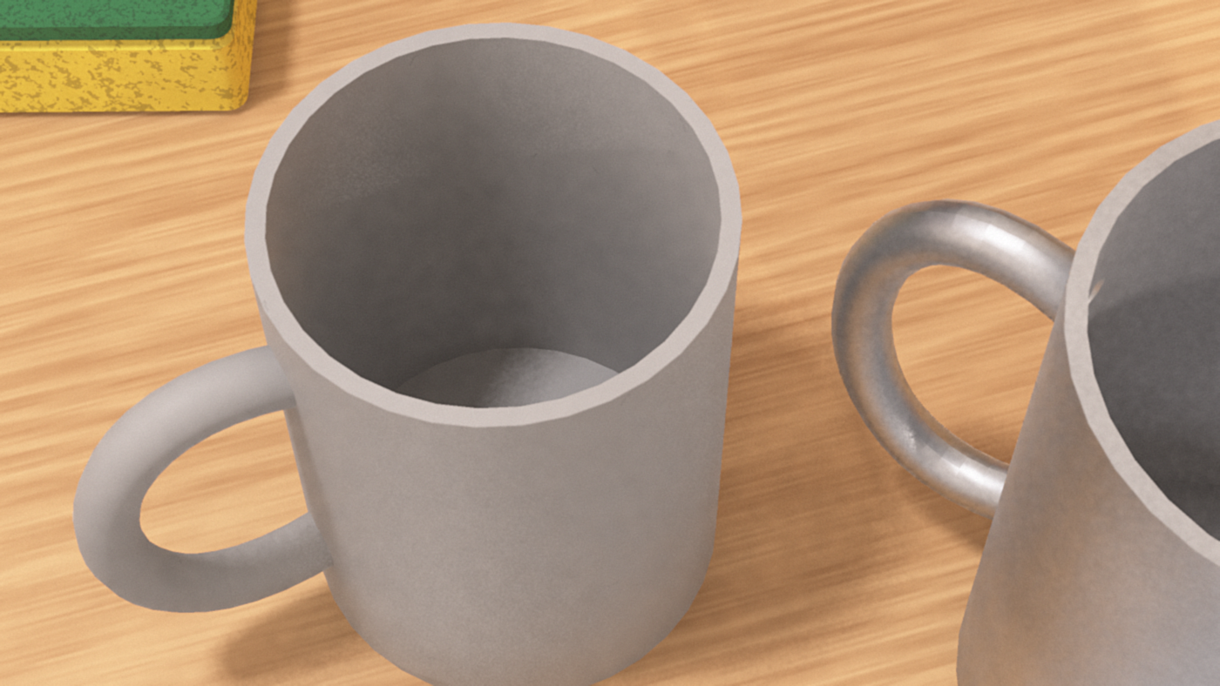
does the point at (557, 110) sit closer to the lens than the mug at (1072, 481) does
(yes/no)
No.
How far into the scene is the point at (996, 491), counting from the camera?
The depth is 37.1 cm.
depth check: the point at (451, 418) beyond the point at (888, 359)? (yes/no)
No.
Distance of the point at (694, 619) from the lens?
The point at (694, 619) sits about 39.2 cm away.
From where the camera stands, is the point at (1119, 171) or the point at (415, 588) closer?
The point at (415, 588) is the nearer one.
